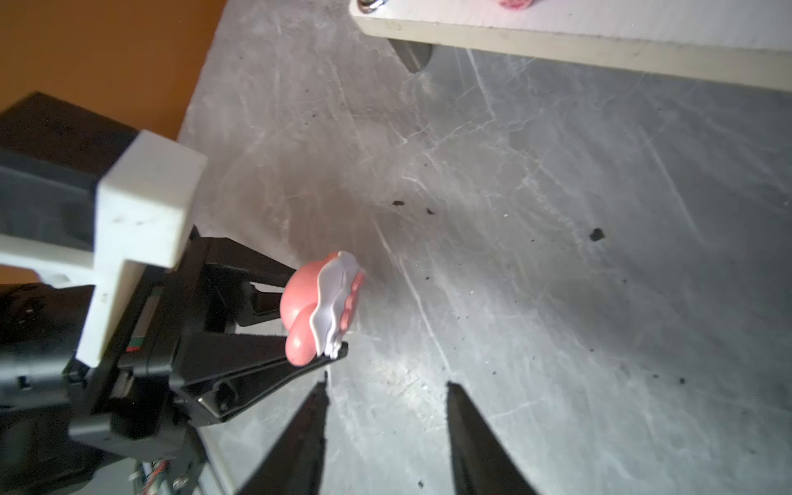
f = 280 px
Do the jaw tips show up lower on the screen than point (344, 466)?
no
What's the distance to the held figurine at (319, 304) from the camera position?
12.5 cm
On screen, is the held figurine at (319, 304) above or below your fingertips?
above
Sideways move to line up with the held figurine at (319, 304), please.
left 2.9 cm
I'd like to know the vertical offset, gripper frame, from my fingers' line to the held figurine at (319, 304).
up 0.7 cm
